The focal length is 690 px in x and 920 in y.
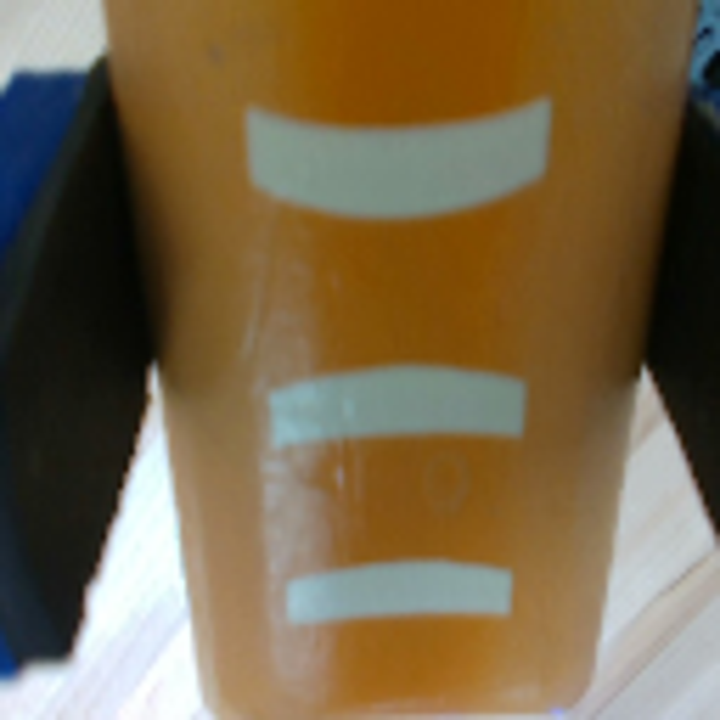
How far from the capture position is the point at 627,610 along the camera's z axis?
43.0 cm

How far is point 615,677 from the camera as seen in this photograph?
44.5cm

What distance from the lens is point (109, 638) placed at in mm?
418

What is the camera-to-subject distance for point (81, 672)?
424 millimetres

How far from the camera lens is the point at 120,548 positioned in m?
0.402

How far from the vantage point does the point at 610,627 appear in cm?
43.4

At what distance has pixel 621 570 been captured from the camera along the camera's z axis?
423 mm
